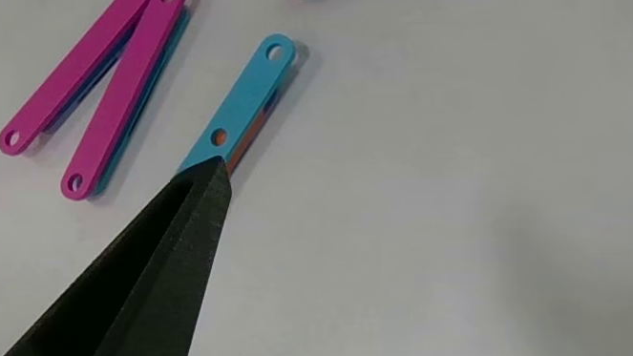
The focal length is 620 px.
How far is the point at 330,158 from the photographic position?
0.30m

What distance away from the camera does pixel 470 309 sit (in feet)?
0.81

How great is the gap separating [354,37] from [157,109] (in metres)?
0.12

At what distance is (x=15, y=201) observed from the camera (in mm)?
374

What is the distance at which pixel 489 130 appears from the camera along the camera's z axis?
10.58 inches

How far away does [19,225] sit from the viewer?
0.37m

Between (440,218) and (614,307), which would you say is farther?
(440,218)

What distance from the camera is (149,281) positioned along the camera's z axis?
95 millimetres

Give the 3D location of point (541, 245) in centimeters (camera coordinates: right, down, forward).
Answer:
(9.2, 2.8, 24.3)

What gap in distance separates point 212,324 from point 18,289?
0.398ft

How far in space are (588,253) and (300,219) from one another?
0.427 feet

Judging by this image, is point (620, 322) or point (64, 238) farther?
point (64, 238)

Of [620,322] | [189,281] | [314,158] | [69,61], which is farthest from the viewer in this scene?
[69,61]

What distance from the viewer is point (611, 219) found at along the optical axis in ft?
0.77

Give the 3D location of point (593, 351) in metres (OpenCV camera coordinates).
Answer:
(0.105, 0.067, 0.222)

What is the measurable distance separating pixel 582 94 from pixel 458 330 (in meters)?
0.11

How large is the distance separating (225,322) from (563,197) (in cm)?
16.2

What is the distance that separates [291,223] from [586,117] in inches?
5.56

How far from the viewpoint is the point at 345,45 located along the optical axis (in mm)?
315

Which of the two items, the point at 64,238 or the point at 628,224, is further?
the point at 64,238

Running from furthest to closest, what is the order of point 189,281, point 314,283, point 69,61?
point 69,61 > point 314,283 > point 189,281

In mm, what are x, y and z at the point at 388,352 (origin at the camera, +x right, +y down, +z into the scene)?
(30, 73, 257)

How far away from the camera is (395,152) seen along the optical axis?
0.933ft
